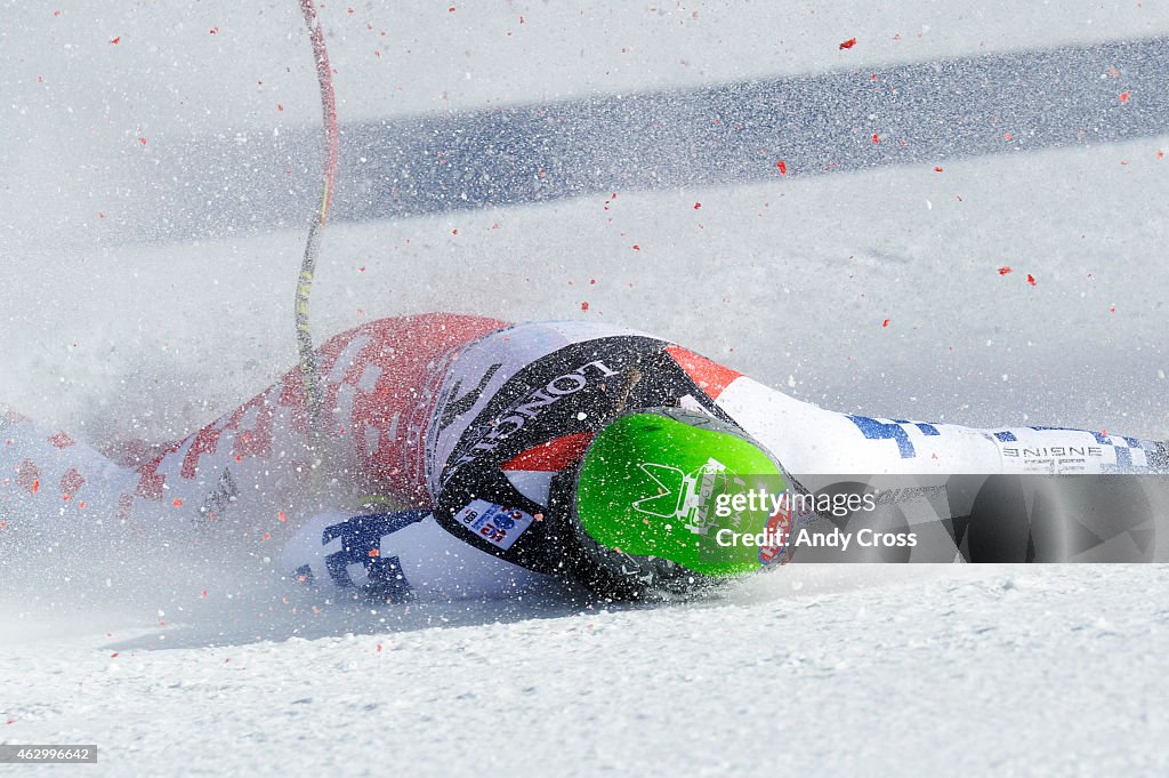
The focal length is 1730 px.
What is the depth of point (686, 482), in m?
2.005
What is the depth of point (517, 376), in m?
2.386
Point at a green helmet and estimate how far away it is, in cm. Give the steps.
Position in the image: (678, 499)
Edge pixels: (575, 490), (788, 512)
Size in pixels = sqrt((788 - 575)**2 + (512 - 490)**2) = 214 px
Physical size ~ 25.0 cm
Distance = focal length * physical size / size in pixels = 1730 * 25.0 / 214 = 202.1 cm
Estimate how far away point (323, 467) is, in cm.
260.4
